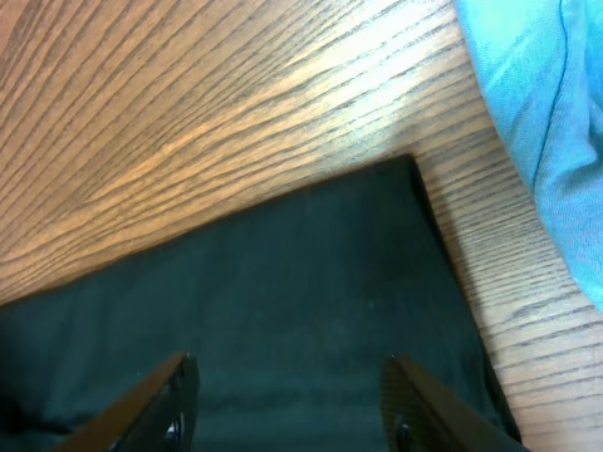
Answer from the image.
[INFO] gripper-frame up/down to the light blue T-shirt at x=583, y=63 (cm; use signs: + is up): +6.4
[INFO] gripper tip distance to the dark fabric at x=307, y=288 (cm): 15.0
[INFO] sideways offset of the light blue T-shirt from fingertips (cm; positive means right): +10.4
